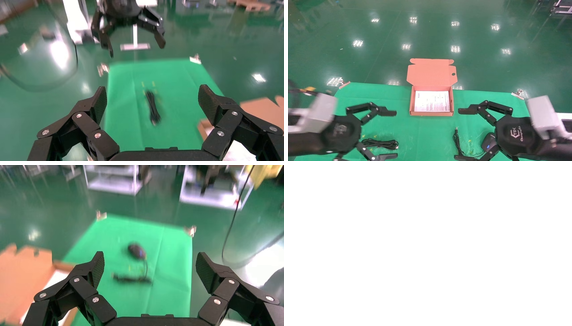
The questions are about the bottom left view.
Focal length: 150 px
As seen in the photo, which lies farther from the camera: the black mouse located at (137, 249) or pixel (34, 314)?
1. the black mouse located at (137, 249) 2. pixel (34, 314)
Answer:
1
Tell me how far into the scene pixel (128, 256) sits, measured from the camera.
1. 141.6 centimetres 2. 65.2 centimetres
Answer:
2
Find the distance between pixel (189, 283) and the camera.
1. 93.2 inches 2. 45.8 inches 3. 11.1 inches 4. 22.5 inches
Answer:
4
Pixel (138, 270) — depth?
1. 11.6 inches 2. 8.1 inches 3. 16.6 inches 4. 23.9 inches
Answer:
4
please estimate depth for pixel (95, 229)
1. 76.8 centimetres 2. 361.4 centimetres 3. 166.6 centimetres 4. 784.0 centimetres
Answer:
1
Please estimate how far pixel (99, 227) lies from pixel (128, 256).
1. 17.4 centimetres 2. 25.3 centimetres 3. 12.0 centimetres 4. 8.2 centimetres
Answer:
2
